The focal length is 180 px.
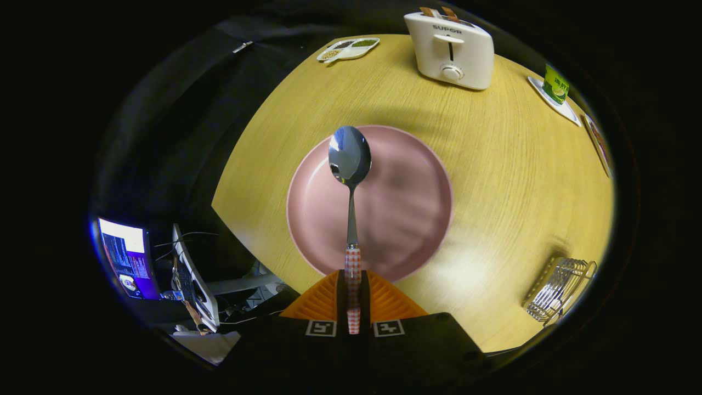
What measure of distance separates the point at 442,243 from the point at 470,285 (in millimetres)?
82

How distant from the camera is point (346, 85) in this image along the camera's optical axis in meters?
0.273

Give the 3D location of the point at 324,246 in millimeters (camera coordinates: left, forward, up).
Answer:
(41, 224, -61)

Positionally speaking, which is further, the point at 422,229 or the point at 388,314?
the point at 422,229

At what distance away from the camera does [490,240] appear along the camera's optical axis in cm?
16.1

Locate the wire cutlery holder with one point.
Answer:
(560, 288)

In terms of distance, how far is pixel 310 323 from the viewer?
6.2cm

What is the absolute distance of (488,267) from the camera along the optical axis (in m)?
0.155

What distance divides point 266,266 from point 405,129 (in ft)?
1.074

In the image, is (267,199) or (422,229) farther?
(267,199)

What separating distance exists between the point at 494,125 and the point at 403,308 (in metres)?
0.275

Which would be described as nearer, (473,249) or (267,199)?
(473,249)

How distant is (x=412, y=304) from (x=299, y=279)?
0.199 meters

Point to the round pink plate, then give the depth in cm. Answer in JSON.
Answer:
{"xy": [406, 219], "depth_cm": 19.6}

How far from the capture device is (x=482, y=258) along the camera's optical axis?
16.1 cm

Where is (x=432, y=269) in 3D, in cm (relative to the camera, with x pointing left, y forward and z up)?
(-8.8, 18.0, -8.4)

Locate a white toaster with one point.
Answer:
(449, 51)

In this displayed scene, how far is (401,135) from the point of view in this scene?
195 millimetres

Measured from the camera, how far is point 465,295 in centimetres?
15.8

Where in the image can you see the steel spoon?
[350,164]

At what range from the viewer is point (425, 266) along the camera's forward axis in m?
0.183
